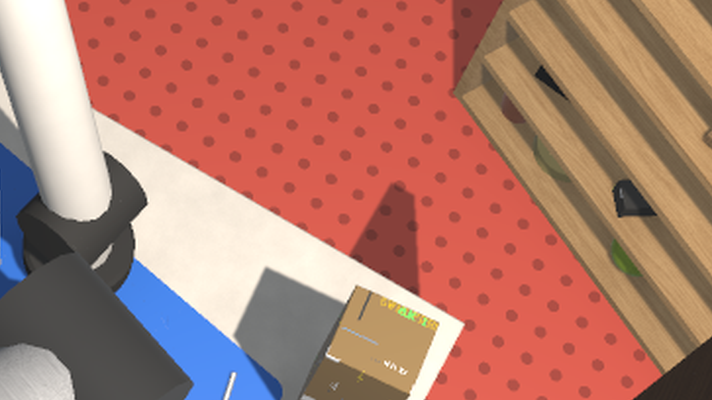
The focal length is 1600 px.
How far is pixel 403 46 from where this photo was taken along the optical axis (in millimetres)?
2658

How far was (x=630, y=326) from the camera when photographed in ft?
8.288

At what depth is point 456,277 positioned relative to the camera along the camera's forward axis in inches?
99.02

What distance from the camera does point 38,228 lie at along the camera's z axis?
1380mm

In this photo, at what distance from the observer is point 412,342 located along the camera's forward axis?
1324 millimetres

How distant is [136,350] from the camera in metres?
0.983
